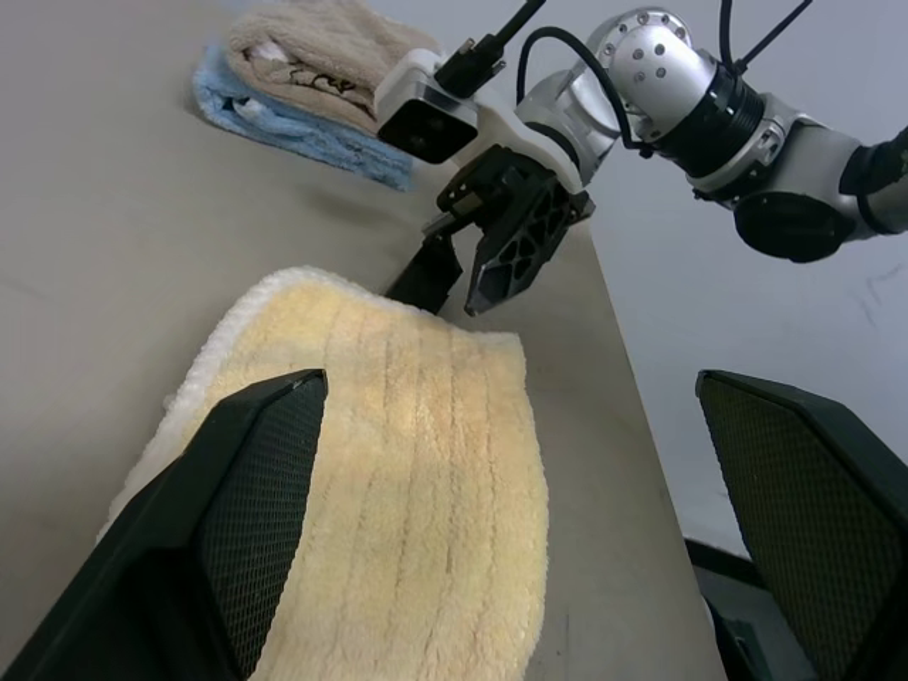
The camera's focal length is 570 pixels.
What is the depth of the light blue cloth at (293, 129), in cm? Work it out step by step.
Physical span ≈ 15.7 cm
Edges: (195, 73), (398, 189)
Span in the image = √((398 - 195)² + (189 - 73)²) = 234 px
Depth = focal length · physical span / span in the image = 570 · 15.7 / 234 = 38.2 cm
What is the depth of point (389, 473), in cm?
20.5
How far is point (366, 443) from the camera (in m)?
0.211
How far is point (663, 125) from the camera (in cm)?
31.1
